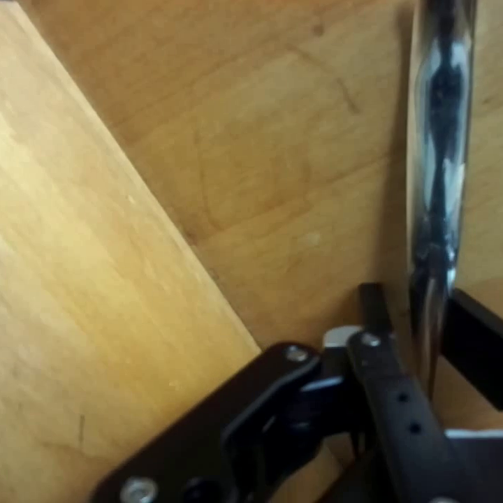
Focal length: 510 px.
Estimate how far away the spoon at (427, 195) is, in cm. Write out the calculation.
Actual size ≈ 1.4 cm
Opposite edges: (406, 194), (462, 197)
Apparent size = √((462 - 406)² + (197 - 194)²) = 56 px
Distance from the camera = focal length × actual size / apparent size = 510 × 1.4 / 56 = 12.8 cm
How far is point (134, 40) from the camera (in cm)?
14.2
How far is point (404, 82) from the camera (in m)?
0.136
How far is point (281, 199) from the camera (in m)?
0.157
